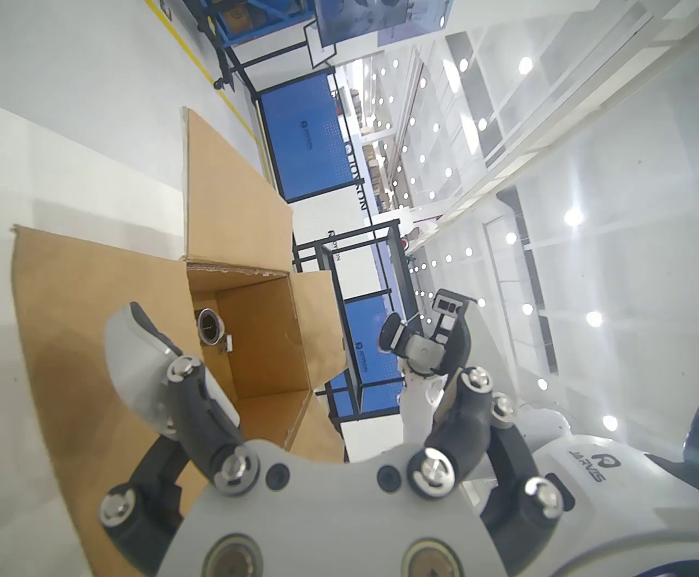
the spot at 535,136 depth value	3508 millimetres
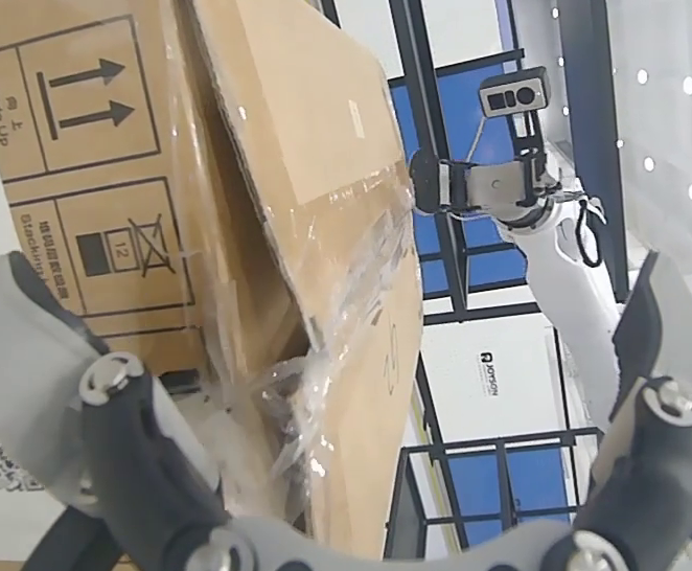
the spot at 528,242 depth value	528 millimetres
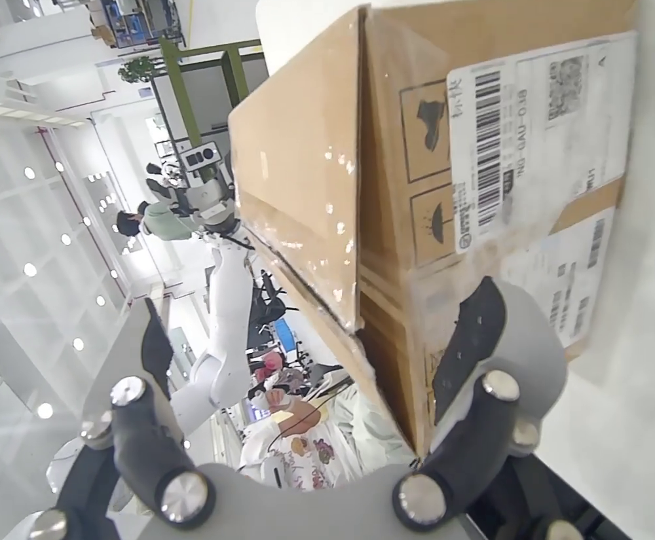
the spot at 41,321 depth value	4594 millimetres
